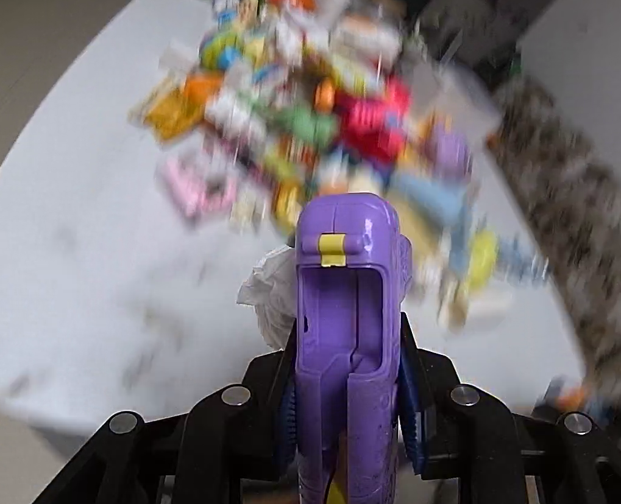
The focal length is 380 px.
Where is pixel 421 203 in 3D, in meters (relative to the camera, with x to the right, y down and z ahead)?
(0.095, -0.042, 0.312)

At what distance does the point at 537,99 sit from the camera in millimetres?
1635

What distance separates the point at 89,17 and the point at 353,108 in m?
2.158

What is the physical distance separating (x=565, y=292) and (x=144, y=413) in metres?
1.674

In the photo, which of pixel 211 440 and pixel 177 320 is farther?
pixel 177 320

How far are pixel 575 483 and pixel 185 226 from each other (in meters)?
0.330

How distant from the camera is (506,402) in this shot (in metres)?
0.370

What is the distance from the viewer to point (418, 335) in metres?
0.374

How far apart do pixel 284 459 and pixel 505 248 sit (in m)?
0.553

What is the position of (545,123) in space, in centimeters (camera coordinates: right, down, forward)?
(119.5, -66.3, 157.6)

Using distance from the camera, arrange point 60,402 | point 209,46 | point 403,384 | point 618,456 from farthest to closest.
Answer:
point 209,46
point 60,402
point 403,384
point 618,456

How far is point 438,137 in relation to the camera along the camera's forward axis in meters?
0.410

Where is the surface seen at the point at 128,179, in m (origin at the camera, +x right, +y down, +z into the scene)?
(-0.175, -0.066, 0.323)

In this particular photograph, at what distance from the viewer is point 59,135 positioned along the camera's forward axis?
0.309m

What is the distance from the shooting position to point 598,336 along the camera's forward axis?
117.1cm

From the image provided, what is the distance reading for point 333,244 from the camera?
0.086 m

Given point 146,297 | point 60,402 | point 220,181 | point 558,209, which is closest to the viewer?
point 60,402

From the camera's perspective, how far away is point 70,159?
30.2 centimetres

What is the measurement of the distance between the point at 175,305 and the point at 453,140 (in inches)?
13.93

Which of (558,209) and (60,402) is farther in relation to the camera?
(558,209)

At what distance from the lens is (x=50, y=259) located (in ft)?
0.813

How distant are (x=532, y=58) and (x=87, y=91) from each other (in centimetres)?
258.8

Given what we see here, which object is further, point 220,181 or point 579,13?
point 579,13
